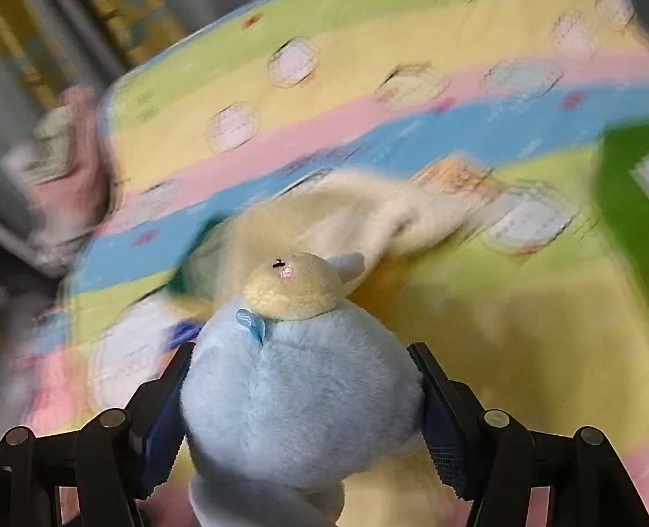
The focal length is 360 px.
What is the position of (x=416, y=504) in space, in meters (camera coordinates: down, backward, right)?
(0.125, -0.150, 0.049)

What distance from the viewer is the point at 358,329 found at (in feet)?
0.325

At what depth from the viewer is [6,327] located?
145.7cm

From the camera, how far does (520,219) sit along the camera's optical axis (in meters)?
0.241

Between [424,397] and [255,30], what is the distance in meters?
0.559

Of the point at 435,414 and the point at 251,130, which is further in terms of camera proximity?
the point at 251,130

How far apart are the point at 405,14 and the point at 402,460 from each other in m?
0.540

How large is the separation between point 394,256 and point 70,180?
0.659 meters

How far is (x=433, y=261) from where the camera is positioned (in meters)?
0.251

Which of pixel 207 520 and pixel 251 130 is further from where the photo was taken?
pixel 251 130

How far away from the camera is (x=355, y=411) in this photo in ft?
0.285

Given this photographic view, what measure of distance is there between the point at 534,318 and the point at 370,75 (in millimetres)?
418

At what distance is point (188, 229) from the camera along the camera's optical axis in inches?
16.61

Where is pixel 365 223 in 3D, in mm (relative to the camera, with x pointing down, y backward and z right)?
(-24, -216, 25)

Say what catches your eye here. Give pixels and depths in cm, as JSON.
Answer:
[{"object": "light blue plush toy", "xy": [300, 391], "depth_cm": 8.6}]

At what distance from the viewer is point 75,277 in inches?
18.35

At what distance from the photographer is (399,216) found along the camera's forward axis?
22.2 centimetres

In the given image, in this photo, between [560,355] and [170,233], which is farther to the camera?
[170,233]
